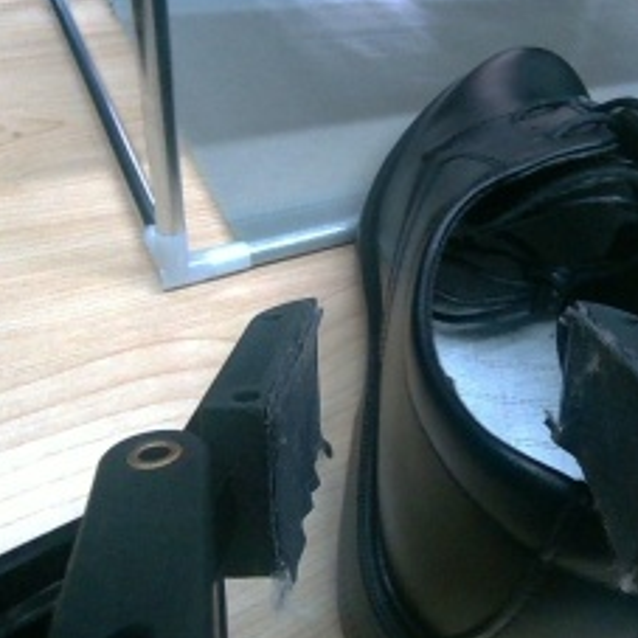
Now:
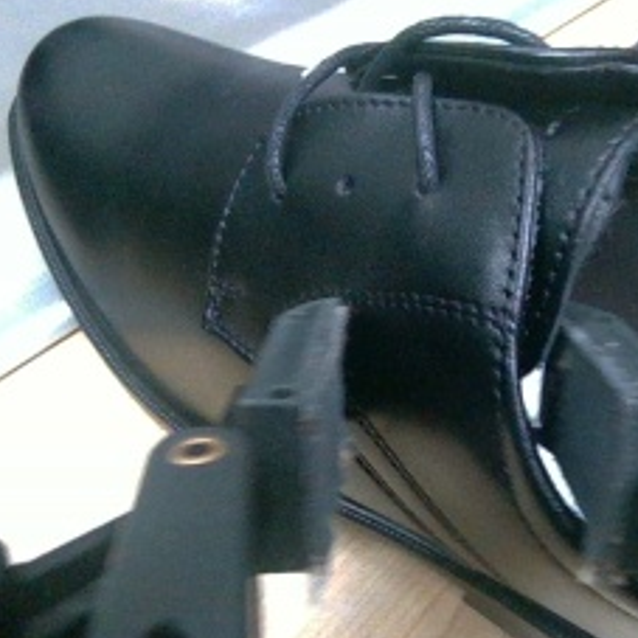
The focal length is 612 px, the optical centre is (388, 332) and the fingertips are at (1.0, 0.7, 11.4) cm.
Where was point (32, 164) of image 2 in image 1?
[437, 104]
